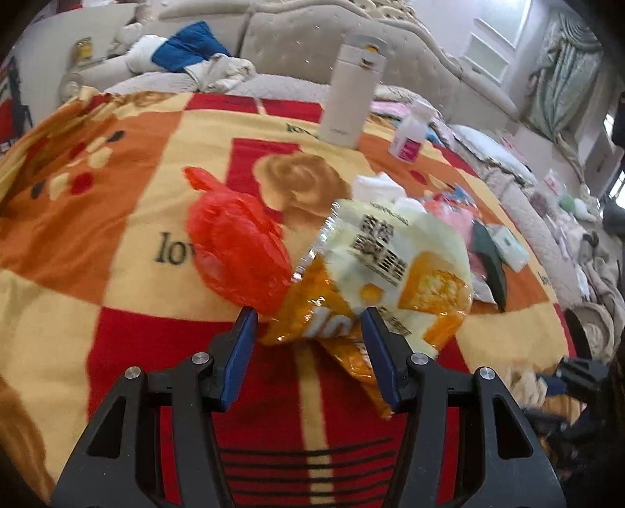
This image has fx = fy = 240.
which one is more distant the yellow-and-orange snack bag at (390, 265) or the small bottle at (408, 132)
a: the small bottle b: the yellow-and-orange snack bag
a
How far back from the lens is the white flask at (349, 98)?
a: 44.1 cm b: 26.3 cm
b
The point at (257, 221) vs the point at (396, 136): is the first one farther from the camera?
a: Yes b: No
b
